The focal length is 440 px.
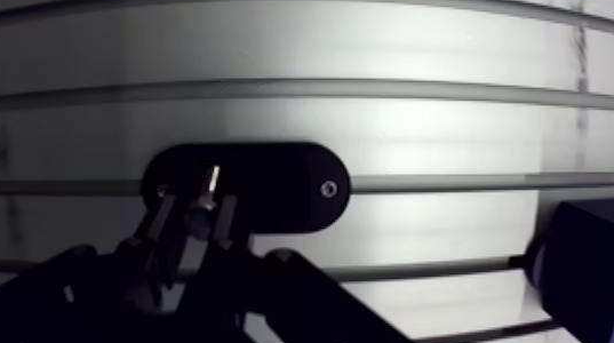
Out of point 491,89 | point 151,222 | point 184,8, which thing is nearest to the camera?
point 151,222

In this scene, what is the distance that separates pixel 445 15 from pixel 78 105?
201 millimetres

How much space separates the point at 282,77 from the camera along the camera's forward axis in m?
0.213

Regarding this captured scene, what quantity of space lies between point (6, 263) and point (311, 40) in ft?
0.748

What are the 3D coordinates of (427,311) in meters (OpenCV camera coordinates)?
(0.072, 0.082, 0.243)

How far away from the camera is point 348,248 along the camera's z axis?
0.232 m

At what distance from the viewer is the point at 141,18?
0.203 m

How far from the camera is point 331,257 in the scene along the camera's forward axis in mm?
232

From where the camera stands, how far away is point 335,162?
214 mm

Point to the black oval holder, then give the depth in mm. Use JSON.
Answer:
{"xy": [284, 181], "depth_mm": 212}

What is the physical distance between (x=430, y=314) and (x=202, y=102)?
0.176 meters

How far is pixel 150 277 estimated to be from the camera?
126 millimetres

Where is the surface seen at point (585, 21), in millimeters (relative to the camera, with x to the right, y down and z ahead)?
(179, -95, 226)

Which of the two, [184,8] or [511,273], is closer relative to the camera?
[184,8]

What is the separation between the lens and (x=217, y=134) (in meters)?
0.217

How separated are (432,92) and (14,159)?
23.7cm

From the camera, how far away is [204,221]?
0.170m

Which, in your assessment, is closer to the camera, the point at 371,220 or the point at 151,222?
the point at 151,222
